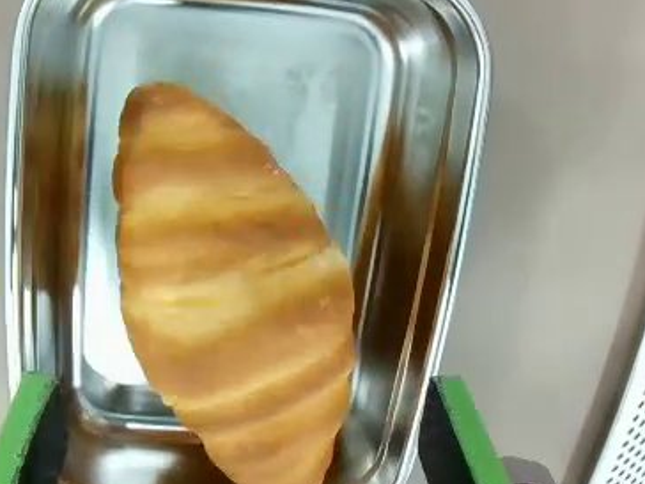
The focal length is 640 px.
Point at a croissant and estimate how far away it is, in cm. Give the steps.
Pixel: (233, 291)
Endpoints: (122, 306), (353, 293)
Size in pixels = √((353 - 122)² + (306 - 293)²) = 231 px
Actual size ≈ 6.8 cm
Distance from the camera = focal length · actual size / size in pixels = 640 · 6.8 / 231 = 18.8 cm
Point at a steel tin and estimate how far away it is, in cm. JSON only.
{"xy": [443, 112], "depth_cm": 18.2}
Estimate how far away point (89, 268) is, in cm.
21.9
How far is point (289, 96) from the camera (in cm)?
21.3
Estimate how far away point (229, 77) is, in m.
0.209
